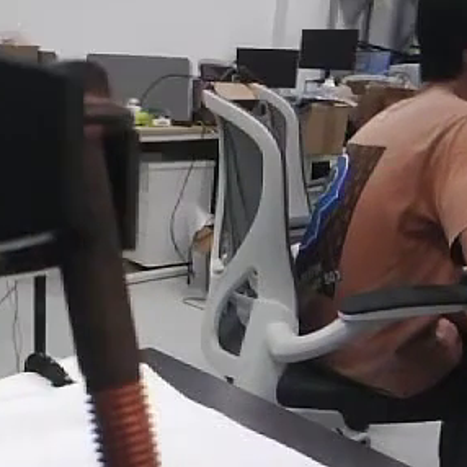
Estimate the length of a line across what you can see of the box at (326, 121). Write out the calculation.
True span ≈ 21.8 cm
Edge pixels: (326, 102), (326, 155)
Span in the image = 155 − 102 = 53 px
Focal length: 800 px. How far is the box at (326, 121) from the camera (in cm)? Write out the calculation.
Depth = focal length × true span ÷ span in the image = 800 × 21.8 ÷ 53 = 329.1 cm
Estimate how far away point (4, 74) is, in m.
0.106
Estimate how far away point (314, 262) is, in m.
1.676
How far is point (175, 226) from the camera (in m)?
3.905
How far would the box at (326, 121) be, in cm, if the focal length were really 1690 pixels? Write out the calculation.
Depth = focal length × true span ÷ span in the image = 1690 × 21.8 ÷ 53 = 695.1 cm
